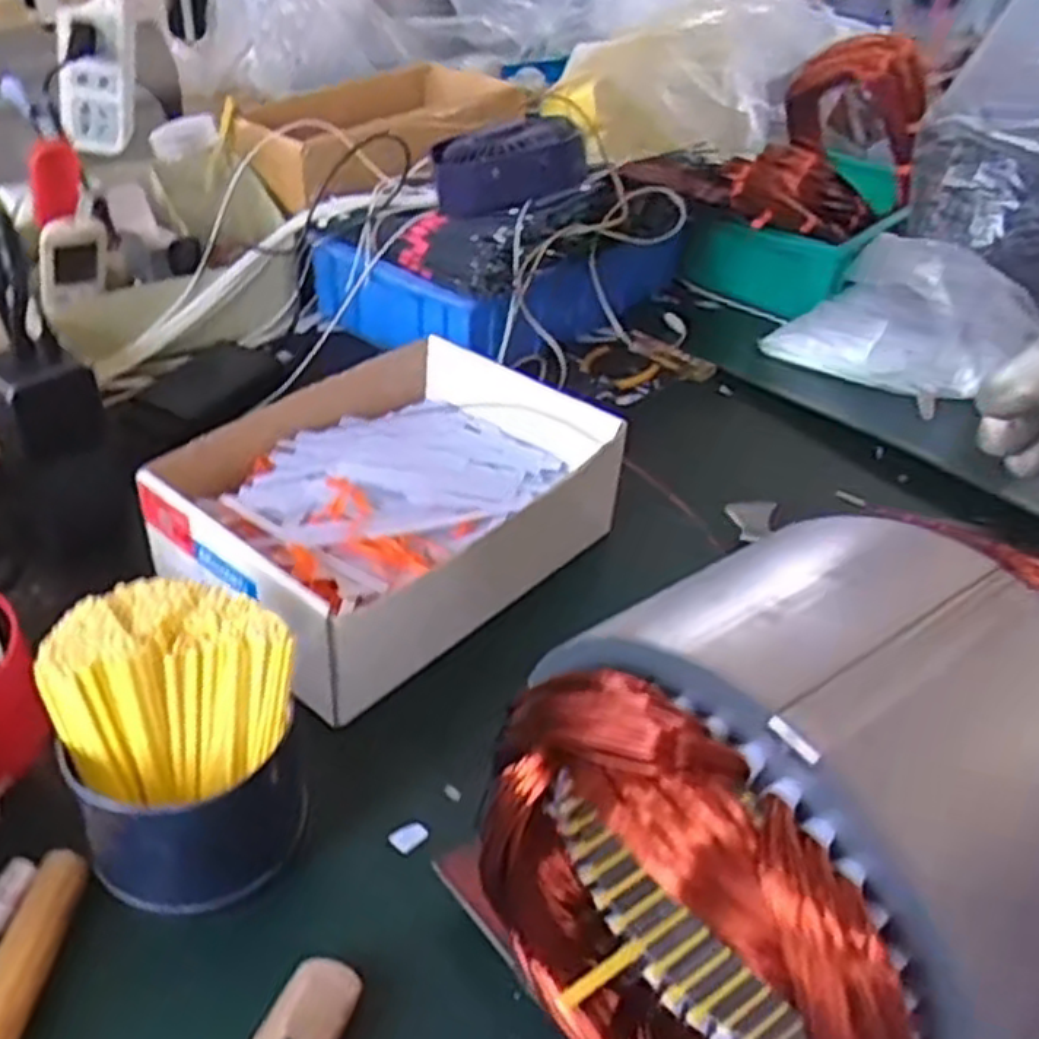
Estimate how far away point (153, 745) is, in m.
0.370
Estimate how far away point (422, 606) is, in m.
0.536
